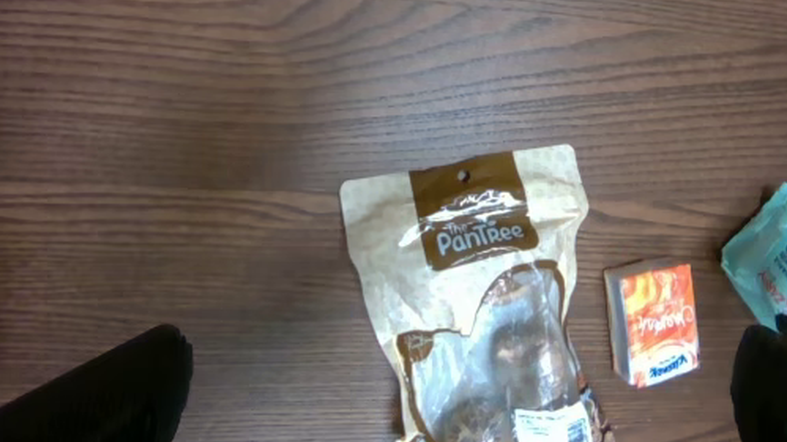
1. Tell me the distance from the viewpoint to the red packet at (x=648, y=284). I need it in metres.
0.332 metres
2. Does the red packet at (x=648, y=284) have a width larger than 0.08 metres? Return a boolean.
False
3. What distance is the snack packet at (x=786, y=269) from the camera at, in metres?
0.354 metres
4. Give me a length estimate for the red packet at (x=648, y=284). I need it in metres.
0.080 metres
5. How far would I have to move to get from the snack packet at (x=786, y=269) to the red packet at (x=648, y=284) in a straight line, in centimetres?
10.7 centimetres
